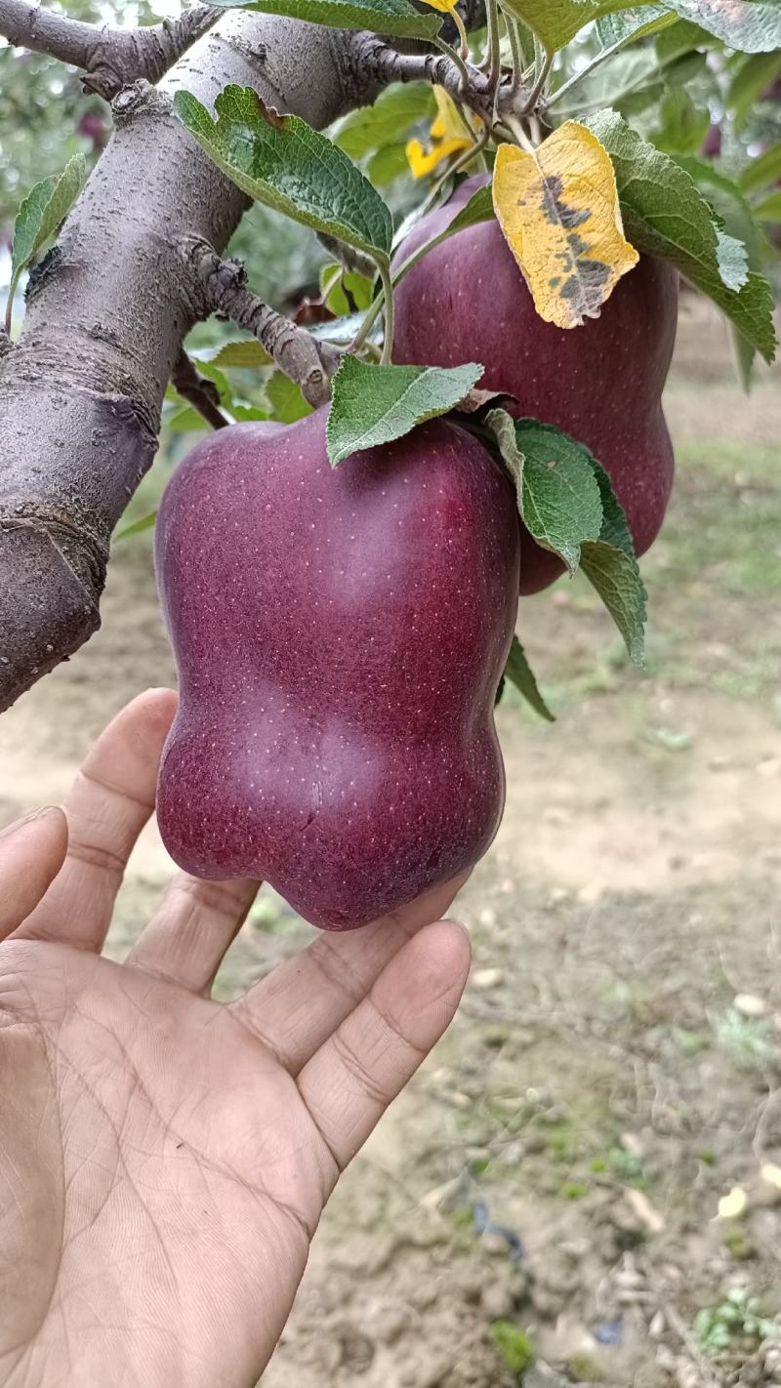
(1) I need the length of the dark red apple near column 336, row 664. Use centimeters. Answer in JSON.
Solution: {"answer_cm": 10.7}
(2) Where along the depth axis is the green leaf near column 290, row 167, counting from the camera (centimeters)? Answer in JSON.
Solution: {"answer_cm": 30.9}
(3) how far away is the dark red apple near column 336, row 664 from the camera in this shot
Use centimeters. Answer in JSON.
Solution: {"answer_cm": 32.9}
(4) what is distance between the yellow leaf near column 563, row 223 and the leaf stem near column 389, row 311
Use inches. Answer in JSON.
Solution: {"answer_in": 1.8}
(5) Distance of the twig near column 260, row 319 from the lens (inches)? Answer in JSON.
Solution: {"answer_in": 13.1}
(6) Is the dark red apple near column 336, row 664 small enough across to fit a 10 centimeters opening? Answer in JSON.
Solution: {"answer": true}
